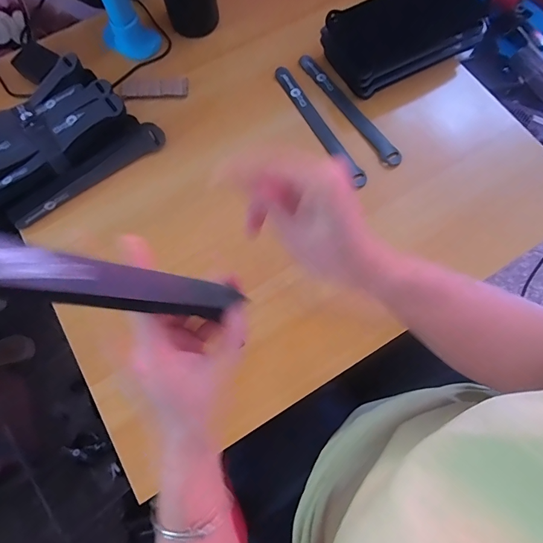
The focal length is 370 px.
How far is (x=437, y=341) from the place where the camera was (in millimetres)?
319

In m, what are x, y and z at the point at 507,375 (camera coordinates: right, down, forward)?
(0.203, 0.090, 0.315)

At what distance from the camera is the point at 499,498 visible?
18.8cm

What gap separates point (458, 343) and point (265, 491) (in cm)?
26.7

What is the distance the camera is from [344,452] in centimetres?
37.1

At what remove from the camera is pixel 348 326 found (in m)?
0.391

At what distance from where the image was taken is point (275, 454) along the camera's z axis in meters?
0.432

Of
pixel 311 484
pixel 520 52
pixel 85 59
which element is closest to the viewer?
pixel 311 484

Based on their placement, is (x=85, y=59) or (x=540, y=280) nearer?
(x=85, y=59)

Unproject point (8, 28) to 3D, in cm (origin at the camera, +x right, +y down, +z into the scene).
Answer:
(-39.9, -36.8, 55.5)

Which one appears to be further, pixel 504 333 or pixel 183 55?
pixel 183 55

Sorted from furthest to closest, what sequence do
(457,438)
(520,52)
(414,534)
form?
(520,52) → (457,438) → (414,534)

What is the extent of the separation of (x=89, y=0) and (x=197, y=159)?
34.3cm

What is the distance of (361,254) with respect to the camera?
0.255m

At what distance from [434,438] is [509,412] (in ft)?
0.152

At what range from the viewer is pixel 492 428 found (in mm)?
212

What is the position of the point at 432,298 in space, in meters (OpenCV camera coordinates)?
(0.134, 0.022, 0.304)

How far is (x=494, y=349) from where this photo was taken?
0.318m

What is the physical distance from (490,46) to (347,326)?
587 millimetres

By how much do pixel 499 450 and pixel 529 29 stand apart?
776 millimetres

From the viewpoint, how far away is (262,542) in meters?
0.384

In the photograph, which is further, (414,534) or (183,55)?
(183,55)

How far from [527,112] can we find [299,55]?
35.5 centimetres
